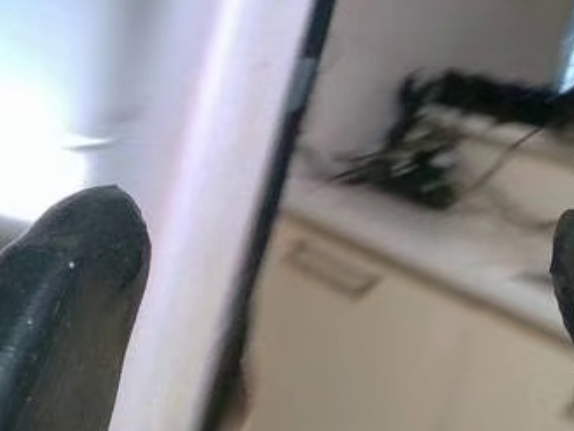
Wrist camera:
the point at (68, 412) camera range ... 7 centimetres
estimated depth of the point at (37, 287) ... 7 centimetres
the point at (459, 410) z distance from camera ... 93 centimetres
camera-to-point at (98, 246) distance ... 8 centimetres
the point at (114, 360) to the point at (68, 412) dist ... 2 centimetres
